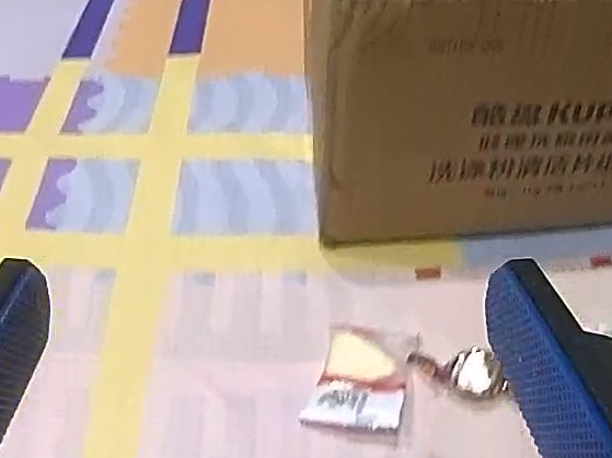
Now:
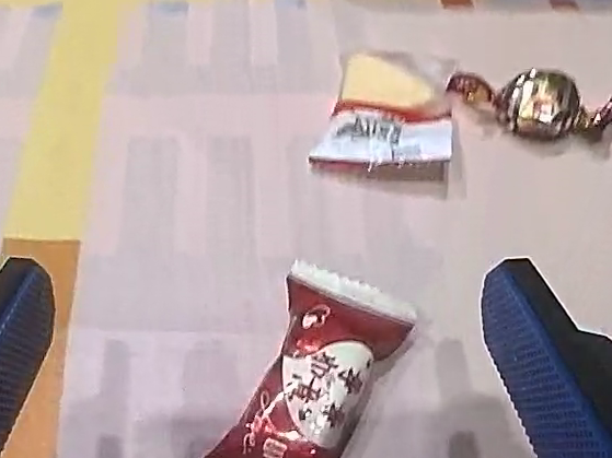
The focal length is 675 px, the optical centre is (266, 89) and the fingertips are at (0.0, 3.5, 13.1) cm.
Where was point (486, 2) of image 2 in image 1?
[453, 272]
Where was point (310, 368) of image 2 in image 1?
out of view
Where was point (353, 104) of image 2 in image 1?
[333, 377]
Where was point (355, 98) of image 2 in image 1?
[335, 372]
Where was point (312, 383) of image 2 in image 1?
out of view
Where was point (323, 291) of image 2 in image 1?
out of view
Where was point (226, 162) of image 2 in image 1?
[237, 415]
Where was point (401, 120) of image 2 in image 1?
[368, 390]
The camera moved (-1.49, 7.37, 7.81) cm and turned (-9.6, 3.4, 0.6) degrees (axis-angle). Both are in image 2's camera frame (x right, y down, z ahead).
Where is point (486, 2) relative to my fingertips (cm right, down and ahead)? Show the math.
In image 1: (453, 272)
Lens distortion: too large to triangulate
Estimated depth ≈ 27.0 cm
Right of the camera ≈ 9.2 cm
Down from the camera ≈ -3.6 cm
Offset = (right, down, depth) - fingertips = (9.2, -3.6, 27.0) - (0.0, 3.5, 13.1) = (9.2, -7.1, 13.9) cm
If I closed now, would that point be between the fingertips? no
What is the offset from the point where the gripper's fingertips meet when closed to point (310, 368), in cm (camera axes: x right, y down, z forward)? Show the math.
In image 1: out of view, so can't triangulate
Estimated depth ≈ 14.6 cm
Right of the camera ≈ 1.0 cm
Down from the camera ≈ 6.4 cm
Offset = (right, down, depth) - fingertips = (1.0, 6.4, 14.6) - (0.0, 3.5, 13.1) = (1.0, 2.9, 1.5) cm
If I closed now, would that point be between the fingertips? no
